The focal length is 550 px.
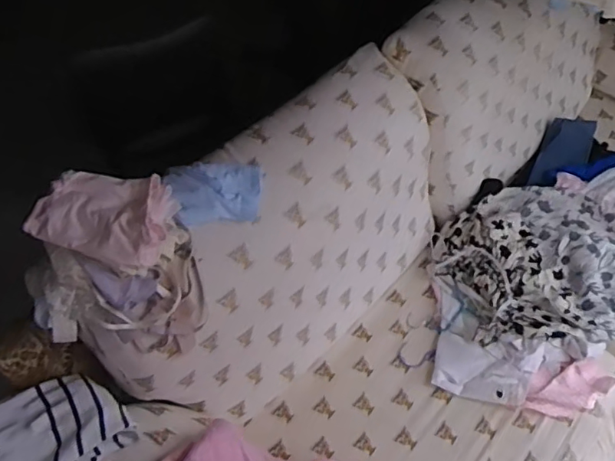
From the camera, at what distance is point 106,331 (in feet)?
3.009

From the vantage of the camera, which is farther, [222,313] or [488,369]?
[488,369]

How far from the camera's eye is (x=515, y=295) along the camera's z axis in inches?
50.62

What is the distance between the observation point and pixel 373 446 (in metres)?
1.164

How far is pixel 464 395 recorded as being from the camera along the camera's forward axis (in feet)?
3.996

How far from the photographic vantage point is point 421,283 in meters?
1.407

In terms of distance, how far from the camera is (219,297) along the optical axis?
999mm

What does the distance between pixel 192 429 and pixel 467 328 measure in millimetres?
665

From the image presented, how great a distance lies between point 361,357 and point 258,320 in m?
0.338

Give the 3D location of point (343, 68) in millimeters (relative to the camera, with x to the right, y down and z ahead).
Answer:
(83, -364, 1236)

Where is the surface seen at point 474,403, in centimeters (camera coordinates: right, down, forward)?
(37.9, 39.3, 120.3)

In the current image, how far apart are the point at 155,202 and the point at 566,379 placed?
0.959m

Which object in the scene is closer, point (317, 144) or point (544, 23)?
point (317, 144)

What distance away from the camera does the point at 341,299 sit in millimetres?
1263

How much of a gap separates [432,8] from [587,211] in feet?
2.176

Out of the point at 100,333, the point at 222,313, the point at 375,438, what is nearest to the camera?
the point at 100,333

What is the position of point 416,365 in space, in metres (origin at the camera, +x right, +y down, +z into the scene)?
(0.262, 0.324, 1.282)

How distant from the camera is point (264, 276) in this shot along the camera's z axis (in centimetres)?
105.3

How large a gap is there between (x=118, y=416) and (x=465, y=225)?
940mm

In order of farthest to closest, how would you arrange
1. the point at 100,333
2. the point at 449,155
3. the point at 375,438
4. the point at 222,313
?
1. the point at 449,155
2. the point at 375,438
3. the point at 222,313
4. the point at 100,333

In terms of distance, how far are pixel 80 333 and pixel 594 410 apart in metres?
1.064

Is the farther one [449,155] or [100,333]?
[449,155]

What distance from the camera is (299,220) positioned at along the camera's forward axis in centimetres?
108.1
